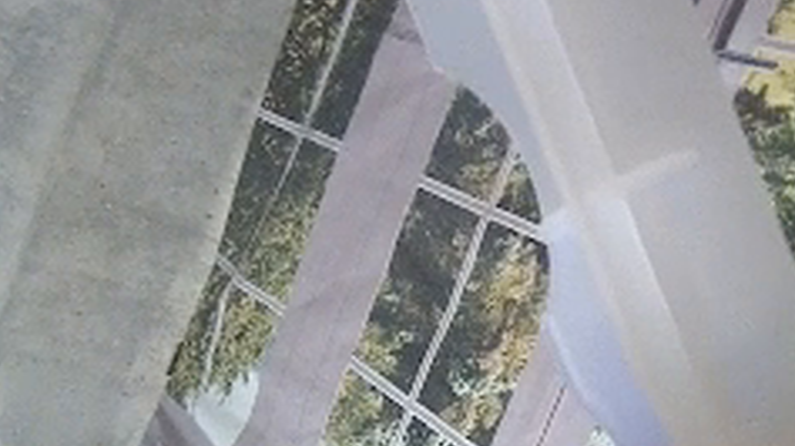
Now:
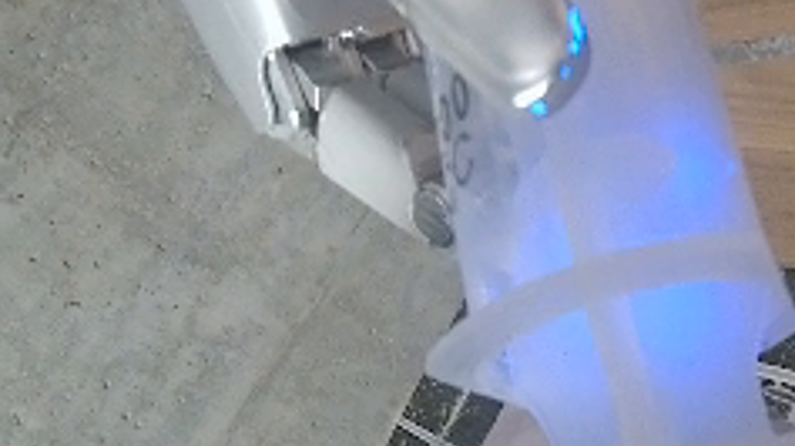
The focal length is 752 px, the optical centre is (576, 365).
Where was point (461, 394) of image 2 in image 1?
[320, 76]
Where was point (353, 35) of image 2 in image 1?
out of view
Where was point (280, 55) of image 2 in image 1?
out of view
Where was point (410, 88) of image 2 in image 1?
out of view
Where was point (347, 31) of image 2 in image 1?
out of view
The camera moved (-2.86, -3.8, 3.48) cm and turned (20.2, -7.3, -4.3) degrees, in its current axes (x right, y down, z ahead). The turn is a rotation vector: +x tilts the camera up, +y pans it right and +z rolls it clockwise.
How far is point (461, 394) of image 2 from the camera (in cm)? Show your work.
Same point in image 1: (320, 76)
Lens distortion: small, but non-square pixels can throw off triangulation
Depth ≈ 103.7 cm
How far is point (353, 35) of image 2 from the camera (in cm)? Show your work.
Same point in image 1: out of view, so can't triangulate
Depth ≈ 17.9 cm
